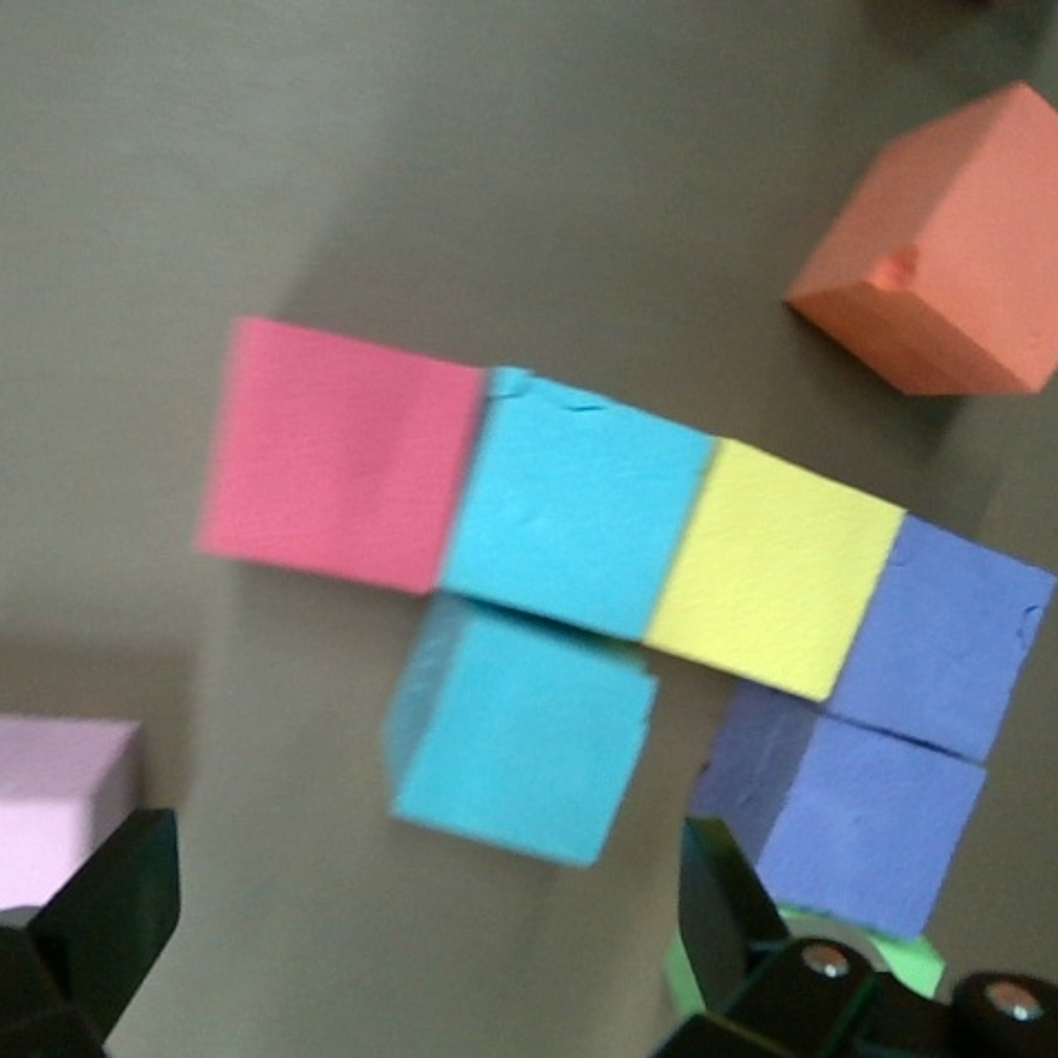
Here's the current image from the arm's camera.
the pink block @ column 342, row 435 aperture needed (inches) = 2.4
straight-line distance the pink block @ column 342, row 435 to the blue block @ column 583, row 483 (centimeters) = 6.2
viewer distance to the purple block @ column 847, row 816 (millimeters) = 254
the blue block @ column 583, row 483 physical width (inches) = 2.3
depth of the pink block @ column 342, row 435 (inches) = 8.3
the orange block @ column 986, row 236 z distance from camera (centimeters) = 23.2
